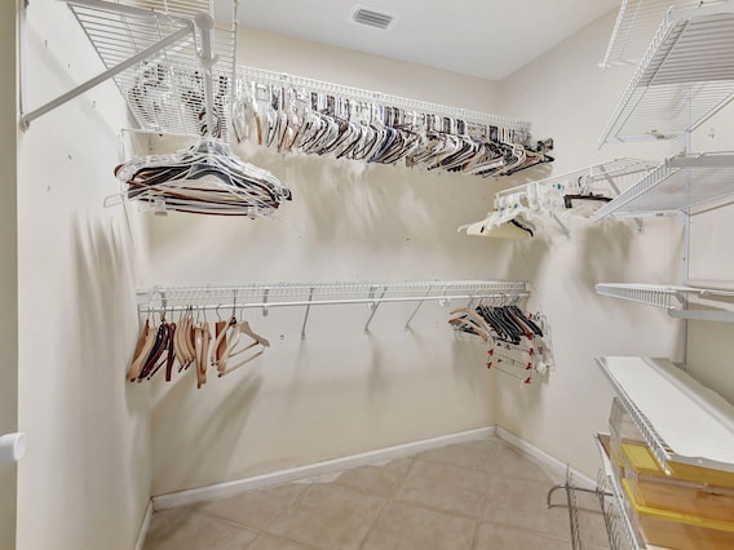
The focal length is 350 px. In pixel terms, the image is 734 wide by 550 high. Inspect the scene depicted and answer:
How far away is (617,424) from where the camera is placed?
1.36 meters

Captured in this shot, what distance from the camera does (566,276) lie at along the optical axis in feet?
7.24

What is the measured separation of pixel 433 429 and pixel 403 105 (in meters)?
2.27

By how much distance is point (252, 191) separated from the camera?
118 cm

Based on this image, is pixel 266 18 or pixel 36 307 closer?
pixel 36 307

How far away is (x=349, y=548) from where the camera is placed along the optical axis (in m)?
1.71

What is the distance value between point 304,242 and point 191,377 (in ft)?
3.33

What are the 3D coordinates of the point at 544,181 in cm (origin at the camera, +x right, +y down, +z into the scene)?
(106, -56, 206)

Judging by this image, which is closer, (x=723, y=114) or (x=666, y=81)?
(x=666, y=81)

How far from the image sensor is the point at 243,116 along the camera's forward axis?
5.85ft

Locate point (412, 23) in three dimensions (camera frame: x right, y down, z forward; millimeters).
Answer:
(276, -1492, 2085)

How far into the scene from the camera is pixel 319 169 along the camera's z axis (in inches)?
89.2

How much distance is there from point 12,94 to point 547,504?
267cm

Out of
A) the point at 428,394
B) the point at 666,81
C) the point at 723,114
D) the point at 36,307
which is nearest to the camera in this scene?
the point at 36,307

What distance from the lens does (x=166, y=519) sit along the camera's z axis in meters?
1.92

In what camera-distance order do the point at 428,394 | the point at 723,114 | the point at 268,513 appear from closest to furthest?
the point at 723,114 < the point at 268,513 < the point at 428,394

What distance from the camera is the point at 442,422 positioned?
2.63m

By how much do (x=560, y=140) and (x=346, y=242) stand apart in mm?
1544

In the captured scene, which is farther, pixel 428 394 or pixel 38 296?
pixel 428 394

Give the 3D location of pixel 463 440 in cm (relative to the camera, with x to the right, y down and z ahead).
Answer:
(74, 127, 266)

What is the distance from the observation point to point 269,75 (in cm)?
192

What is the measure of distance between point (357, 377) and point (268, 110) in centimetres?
169

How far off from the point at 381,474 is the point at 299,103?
2.26m
